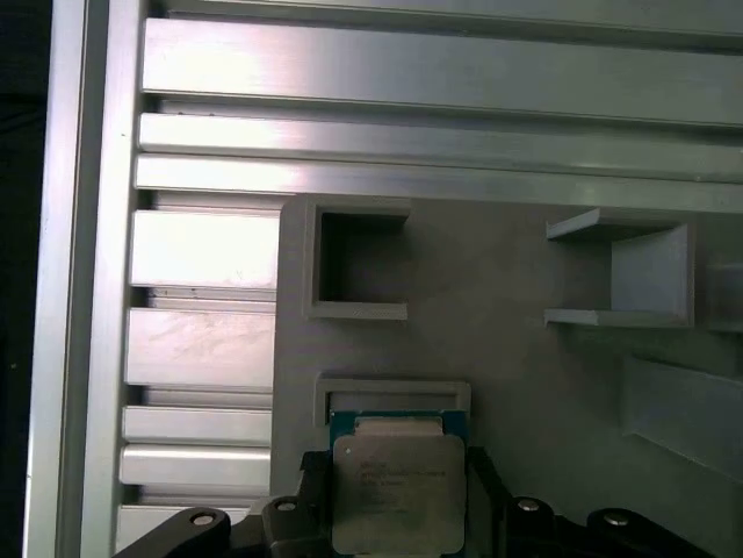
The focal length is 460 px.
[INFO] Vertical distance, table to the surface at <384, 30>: 0 cm
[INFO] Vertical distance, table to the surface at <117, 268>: 0 cm
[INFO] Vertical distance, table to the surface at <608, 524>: 9 cm
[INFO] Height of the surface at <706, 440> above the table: 5 cm
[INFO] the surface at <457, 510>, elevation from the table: 5 cm
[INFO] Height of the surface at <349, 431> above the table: 4 cm
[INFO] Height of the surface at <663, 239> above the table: 4 cm
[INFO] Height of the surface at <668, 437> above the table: 3 cm
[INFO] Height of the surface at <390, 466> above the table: 5 cm
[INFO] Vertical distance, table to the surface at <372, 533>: 5 cm
